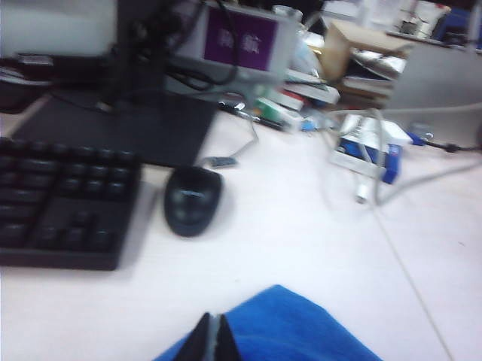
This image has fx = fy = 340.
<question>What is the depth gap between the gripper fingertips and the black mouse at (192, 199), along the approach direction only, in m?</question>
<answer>0.221 metres</answer>
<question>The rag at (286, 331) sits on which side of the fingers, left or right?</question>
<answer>Right</answer>
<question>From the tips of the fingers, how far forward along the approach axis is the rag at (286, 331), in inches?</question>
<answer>3.7 inches</answer>
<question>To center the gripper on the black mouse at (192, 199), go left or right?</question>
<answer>Left</answer>
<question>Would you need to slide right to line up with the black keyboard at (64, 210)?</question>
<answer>No</answer>
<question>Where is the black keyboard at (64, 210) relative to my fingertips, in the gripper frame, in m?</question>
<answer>0.153 metres left, then 0.089 metres down, then 0.184 metres forward</answer>
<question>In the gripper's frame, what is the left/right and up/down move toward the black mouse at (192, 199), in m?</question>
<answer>0.047 metres left, then 0.100 metres down</answer>
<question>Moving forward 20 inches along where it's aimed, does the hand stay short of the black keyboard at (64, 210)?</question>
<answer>No</answer>
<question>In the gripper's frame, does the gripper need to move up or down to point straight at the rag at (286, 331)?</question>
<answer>Down</answer>
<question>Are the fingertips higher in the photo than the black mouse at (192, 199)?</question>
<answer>No</answer>
